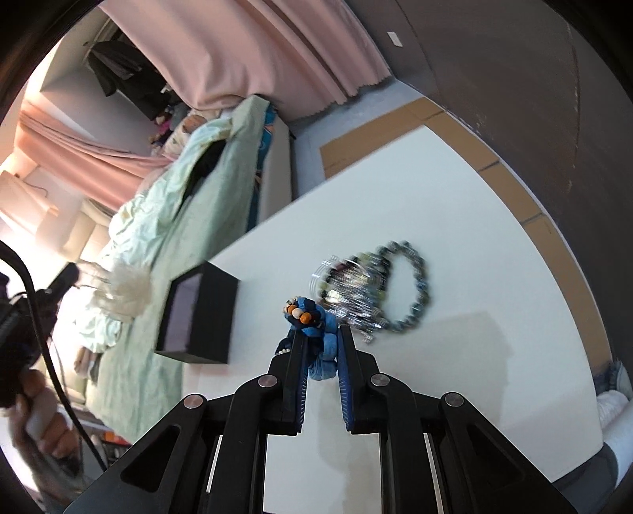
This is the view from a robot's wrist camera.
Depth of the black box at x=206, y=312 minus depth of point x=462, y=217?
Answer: approximately 8.4 cm
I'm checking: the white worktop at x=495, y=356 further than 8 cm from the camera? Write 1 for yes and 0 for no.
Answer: 1
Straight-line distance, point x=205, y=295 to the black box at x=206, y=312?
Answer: approximately 2.1 cm
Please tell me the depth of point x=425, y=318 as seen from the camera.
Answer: approximately 15.8 cm
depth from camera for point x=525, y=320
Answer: approximately 11.1 cm
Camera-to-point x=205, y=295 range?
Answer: approximately 25.8 cm
